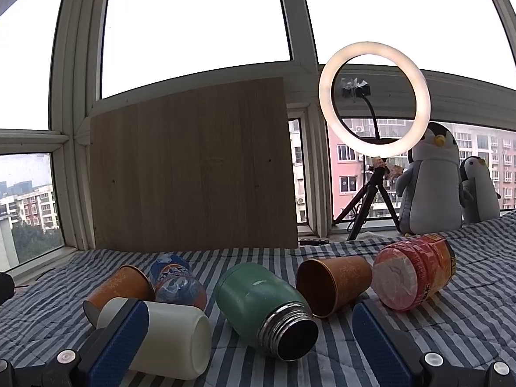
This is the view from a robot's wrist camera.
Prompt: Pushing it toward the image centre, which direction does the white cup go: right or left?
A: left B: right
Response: B: right

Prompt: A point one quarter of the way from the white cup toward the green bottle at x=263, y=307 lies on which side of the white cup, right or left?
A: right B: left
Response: A: right

